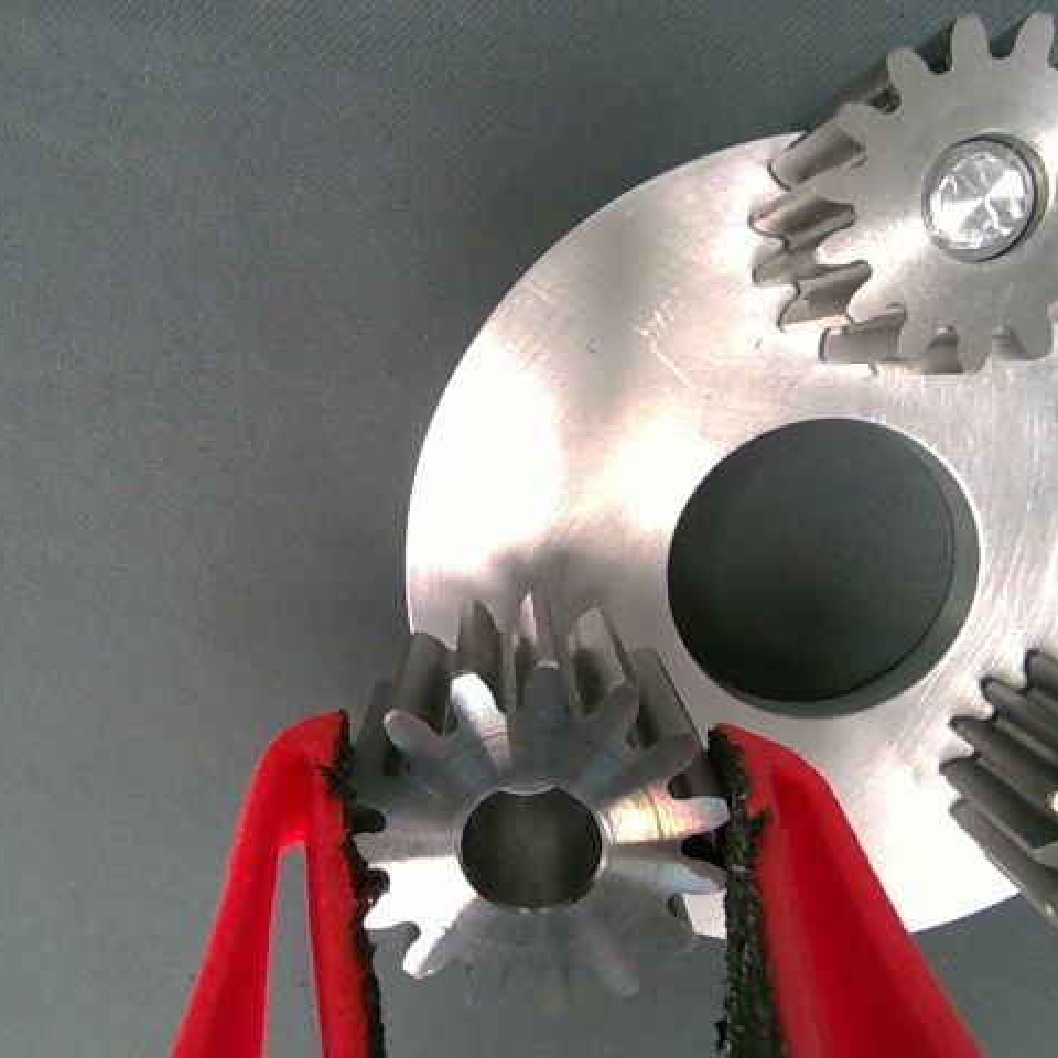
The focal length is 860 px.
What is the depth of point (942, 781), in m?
0.141
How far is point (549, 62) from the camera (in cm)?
13.3
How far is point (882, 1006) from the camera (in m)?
0.062
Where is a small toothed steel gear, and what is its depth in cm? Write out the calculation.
Location: (948, 219)
Endpoints: (943, 65), (943, 369)
Apparent size = 369 - 65 = 304 px
Real size ≈ 3.6 cm
Distance = focal length · real size / apparent size = 860 · 3.6 / 304 = 10.2 cm
